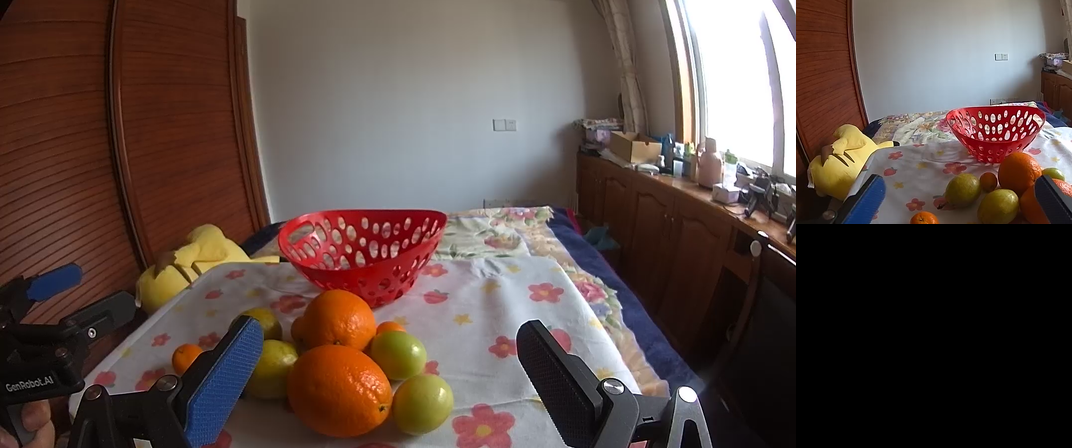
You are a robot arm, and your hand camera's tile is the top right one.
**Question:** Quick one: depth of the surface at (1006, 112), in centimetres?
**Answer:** 49.7 centimetres

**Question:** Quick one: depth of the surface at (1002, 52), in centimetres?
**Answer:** 201.9 centimetres

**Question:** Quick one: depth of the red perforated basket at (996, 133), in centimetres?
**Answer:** 49.7 centimetres

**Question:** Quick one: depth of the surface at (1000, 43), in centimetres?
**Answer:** 198.7 centimetres

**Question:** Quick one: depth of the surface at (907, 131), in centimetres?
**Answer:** 125.0 centimetres

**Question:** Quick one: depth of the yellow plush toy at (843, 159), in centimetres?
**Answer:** 61.5 centimetres

